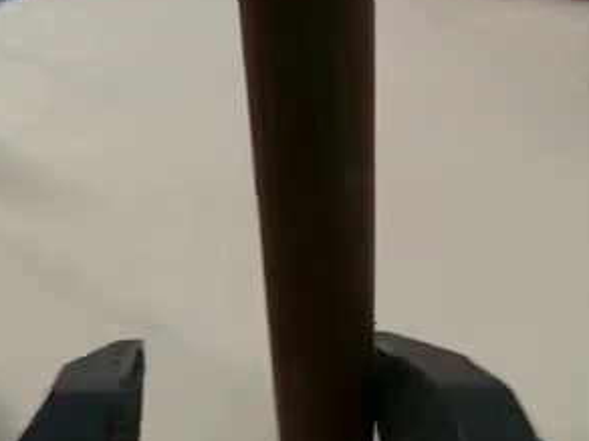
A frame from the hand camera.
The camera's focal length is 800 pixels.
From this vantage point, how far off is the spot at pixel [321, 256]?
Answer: 8.1 cm.
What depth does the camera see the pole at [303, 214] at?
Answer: 7.9 cm.
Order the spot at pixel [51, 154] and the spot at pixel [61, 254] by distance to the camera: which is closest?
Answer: The spot at pixel [61, 254].
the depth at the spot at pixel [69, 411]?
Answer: 7.4 cm.
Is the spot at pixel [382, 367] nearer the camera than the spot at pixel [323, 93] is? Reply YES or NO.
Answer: NO.
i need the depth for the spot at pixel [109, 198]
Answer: 36.0 cm.
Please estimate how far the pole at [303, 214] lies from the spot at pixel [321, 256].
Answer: 0.5 cm.
